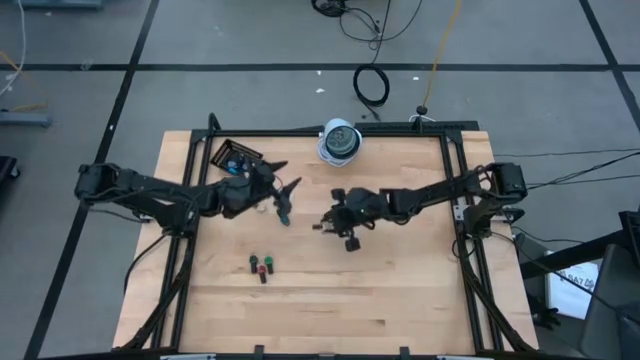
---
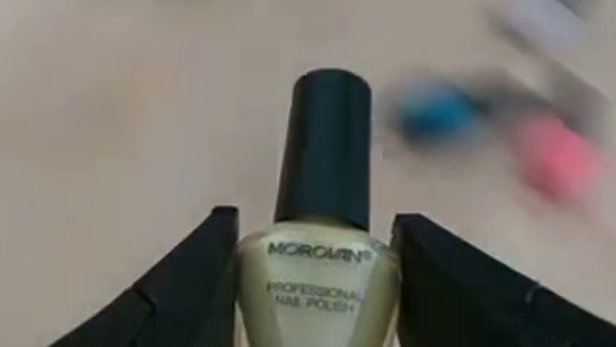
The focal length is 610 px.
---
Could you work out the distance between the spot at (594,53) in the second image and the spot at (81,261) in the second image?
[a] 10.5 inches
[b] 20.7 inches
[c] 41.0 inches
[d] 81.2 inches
a
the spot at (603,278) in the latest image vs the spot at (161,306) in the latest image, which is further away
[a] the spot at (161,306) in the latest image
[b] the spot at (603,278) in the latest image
b
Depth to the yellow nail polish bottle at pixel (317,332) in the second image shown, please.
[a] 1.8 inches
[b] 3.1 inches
b
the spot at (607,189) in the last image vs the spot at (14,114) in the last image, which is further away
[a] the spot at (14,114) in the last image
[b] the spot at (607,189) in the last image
b
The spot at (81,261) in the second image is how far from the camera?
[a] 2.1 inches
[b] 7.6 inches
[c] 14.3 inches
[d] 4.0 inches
b
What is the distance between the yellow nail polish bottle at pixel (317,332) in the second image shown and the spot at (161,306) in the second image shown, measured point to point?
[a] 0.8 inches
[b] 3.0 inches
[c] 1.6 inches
a
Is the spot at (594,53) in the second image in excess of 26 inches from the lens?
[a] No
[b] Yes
a
